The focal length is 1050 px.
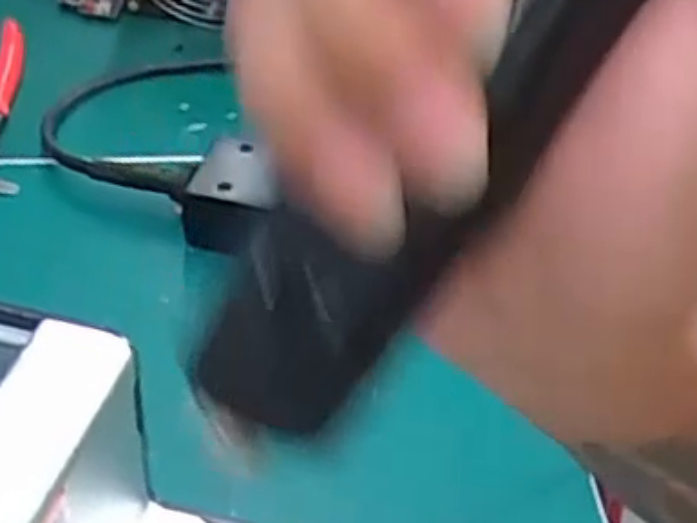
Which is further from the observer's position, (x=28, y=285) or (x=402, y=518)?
(x=28, y=285)

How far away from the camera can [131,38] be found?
636 millimetres

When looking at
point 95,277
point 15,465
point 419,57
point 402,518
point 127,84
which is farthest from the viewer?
point 127,84

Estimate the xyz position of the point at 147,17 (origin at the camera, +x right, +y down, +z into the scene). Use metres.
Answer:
(-0.126, -0.154, 0.659)

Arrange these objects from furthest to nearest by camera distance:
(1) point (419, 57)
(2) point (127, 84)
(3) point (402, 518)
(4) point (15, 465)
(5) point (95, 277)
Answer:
(2) point (127, 84)
(5) point (95, 277)
(3) point (402, 518)
(4) point (15, 465)
(1) point (419, 57)

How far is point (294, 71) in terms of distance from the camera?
0.507ft

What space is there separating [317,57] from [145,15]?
53.6 centimetres

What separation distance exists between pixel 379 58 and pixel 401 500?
0.249 meters

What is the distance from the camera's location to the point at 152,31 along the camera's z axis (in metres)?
0.649

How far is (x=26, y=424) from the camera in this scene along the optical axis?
23.3cm

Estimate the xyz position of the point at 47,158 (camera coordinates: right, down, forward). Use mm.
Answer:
(-153, -53, 539)

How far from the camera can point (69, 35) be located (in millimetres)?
636

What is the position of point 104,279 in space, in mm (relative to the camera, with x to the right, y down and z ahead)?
(-117, 8, 507)

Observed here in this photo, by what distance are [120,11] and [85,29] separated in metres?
0.030

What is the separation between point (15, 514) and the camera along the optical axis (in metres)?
0.221

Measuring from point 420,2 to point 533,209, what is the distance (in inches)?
1.71

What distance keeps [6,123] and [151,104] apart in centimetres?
7.7

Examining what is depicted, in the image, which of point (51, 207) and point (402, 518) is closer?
point (402, 518)

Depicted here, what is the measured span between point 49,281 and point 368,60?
0.398 m

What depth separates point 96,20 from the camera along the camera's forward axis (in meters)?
0.646

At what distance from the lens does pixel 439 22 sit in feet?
0.478

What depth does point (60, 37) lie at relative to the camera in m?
0.633

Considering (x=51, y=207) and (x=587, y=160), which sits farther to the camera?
(x=51, y=207)
